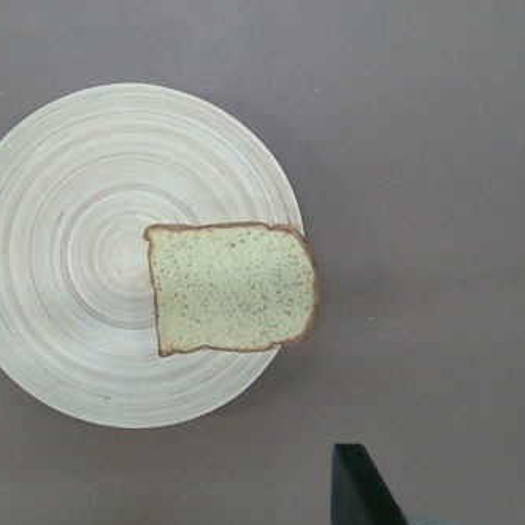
Question: The plate at (118, 159) is fixed in place; which horizontal direction should the bread at (235, 286) be shifted to reach it?
1: right
2: left
Answer: 2

Question: For reaching the bread at (235, 286), does the plate at (118, 159) go up or down in the picture?
1: up
2: down
Answer: 2

Question: Is the width of the bread at (235, 286) smaller than 30cm?
1: No
2: Yes
Answer: 2

